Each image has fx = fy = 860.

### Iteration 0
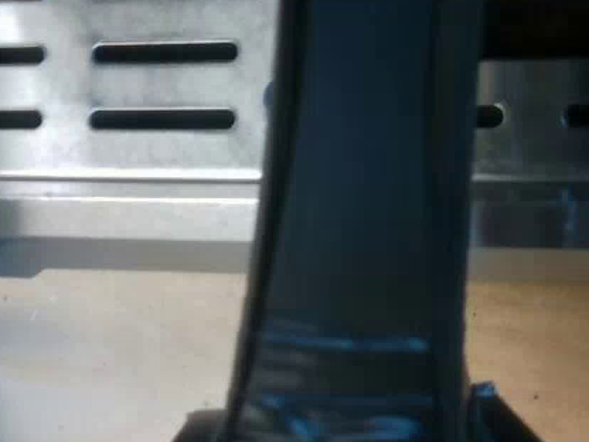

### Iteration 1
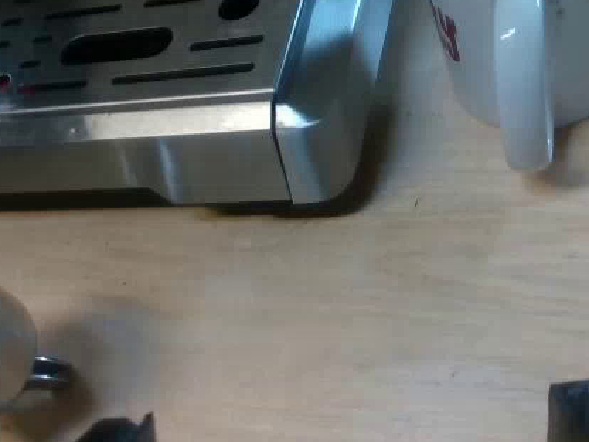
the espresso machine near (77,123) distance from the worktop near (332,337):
143 mm.
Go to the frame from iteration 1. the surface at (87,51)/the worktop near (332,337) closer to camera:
The worktop near (332,337).
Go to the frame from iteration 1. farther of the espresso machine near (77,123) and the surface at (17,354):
The espresso machine near (77,123).
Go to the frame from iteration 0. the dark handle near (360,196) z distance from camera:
99 mm.
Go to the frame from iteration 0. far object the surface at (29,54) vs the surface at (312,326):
The surface at (29,54).
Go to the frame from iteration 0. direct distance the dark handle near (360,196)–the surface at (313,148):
8 mm.
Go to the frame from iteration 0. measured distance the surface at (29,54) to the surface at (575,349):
163 mm.
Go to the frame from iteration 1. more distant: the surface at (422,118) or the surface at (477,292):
The surface at (422,118).
